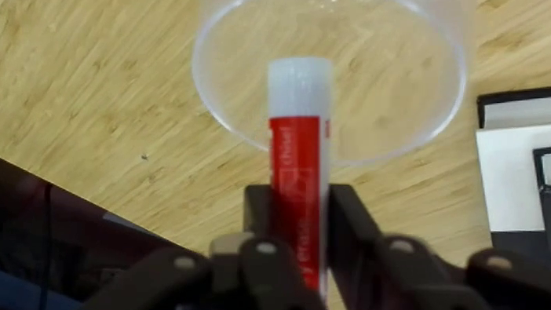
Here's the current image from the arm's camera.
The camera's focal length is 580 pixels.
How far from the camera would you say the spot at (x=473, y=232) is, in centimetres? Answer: 51.2cm
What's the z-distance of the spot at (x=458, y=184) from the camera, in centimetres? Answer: 45.7cm
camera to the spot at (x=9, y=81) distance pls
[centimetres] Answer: 42.4cm
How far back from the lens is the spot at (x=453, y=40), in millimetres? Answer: 161mm
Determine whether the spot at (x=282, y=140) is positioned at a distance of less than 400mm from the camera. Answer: yes
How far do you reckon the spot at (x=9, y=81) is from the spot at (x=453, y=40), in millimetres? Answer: 365mm
